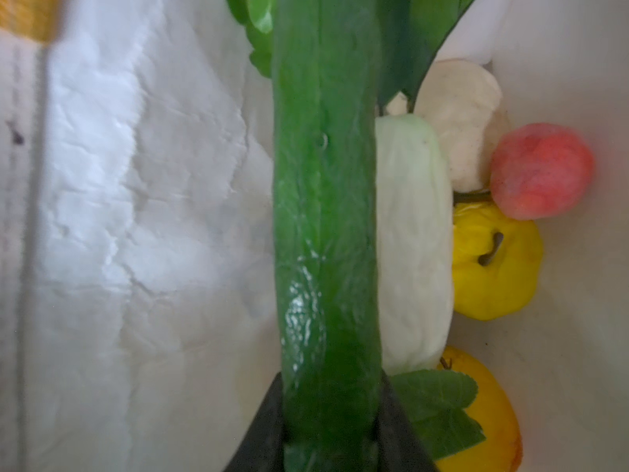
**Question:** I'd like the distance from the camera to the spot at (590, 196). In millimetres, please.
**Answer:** ~108 mm

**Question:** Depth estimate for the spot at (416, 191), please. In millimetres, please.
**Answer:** ~94 mm

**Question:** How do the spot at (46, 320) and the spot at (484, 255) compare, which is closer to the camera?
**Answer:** the spot at (46, 320)

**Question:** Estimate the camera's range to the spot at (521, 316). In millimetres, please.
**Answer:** ~147 mm

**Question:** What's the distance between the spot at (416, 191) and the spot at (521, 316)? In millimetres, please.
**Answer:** ~115 mm

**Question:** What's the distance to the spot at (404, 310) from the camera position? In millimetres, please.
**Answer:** ~104 mm

